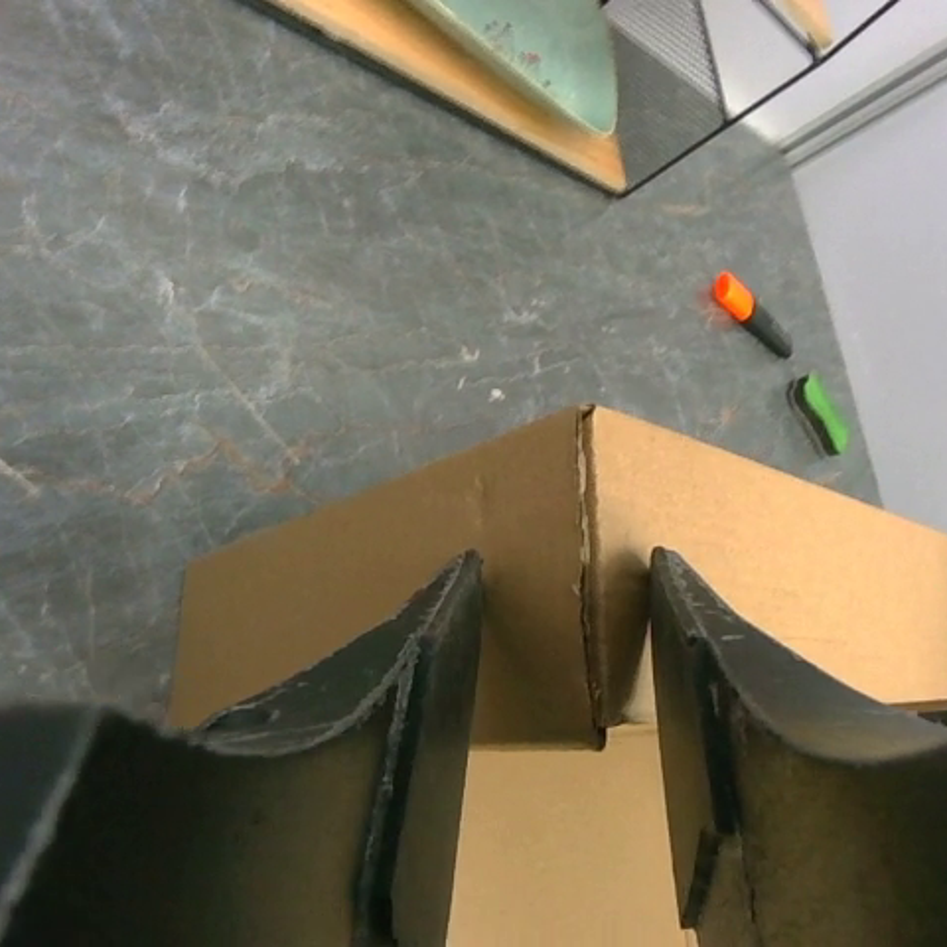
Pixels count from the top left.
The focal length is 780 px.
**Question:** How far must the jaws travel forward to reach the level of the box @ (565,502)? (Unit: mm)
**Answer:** About 8 millimeters

